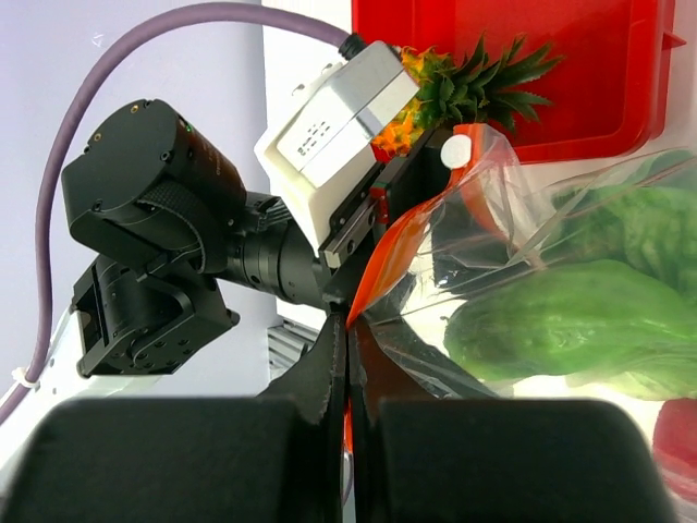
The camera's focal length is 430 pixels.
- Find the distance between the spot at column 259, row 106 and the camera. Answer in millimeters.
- About 862 mm.
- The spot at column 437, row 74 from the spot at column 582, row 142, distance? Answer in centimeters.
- About 14.8 cm.
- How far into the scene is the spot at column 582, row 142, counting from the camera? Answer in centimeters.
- About 27.4 cm.
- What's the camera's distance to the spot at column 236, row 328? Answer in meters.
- About 0.879 m.
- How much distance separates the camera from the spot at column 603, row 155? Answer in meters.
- About 0.265 m.
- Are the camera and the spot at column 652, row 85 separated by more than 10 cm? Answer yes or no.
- Yes.
